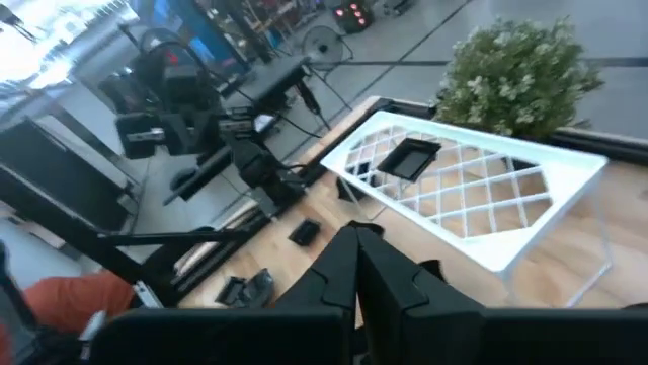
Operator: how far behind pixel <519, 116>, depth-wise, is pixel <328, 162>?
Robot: I'd say 5.3 in.
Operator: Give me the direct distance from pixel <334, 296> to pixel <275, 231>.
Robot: It's about 26.8 in.
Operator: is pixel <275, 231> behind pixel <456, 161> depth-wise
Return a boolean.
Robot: True
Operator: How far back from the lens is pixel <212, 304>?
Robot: About 25.9 in.
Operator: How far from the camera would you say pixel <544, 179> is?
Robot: About 12.0 in from the camera.
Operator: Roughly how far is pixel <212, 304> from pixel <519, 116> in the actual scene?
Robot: roughly 24.5 in
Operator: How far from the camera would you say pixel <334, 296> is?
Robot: Maybe 2.4 in.
